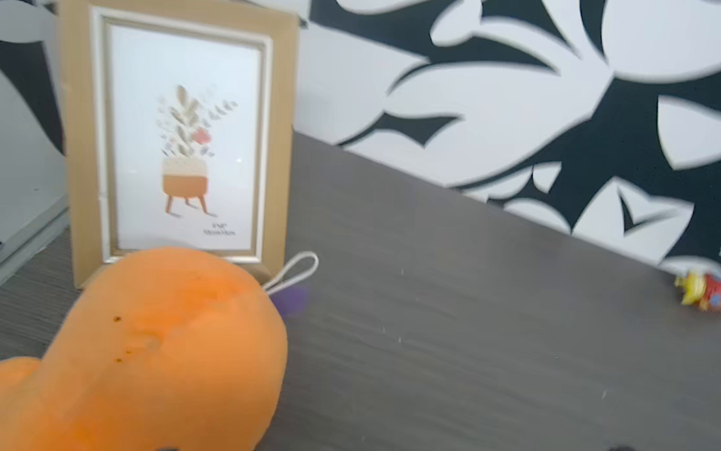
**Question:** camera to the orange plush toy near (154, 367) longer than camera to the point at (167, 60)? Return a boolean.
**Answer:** False

